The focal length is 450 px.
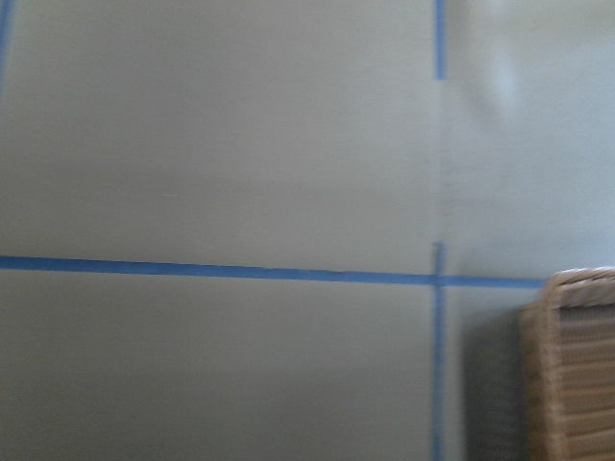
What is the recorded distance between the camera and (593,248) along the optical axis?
18.04 inches

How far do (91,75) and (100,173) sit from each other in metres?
0.09

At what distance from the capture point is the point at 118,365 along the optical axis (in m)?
0.36

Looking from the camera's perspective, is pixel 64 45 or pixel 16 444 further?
pixel 64 45

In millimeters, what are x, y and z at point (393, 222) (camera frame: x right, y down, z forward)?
(81, -10, 424)

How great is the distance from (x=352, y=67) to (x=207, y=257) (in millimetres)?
232

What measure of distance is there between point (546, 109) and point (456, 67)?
108 millimetres

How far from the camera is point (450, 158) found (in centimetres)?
44.5

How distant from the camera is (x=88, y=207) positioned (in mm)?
375

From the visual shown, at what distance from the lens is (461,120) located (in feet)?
1.49

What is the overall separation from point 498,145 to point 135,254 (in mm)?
365

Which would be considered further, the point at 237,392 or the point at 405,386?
the point at 405,386

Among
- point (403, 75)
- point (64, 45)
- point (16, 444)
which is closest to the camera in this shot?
point (16, 444)

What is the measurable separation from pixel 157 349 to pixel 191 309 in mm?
42

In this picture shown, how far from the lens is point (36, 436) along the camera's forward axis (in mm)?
344

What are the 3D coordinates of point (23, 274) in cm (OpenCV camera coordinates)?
(-22.9, 3.3, 35.9)

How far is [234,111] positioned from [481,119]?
250 mm

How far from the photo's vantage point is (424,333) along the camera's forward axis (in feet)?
1.35

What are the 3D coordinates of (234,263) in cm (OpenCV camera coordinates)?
(-6.4, 2.7, 39.2)

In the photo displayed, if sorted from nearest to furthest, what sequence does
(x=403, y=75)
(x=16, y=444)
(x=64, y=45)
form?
(x=16, y=444) → (x=64, y=45) → (x=403, y=75)

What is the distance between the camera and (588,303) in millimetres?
435

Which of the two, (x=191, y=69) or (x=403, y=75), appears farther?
(x=403, y=75)

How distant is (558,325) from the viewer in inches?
16.69
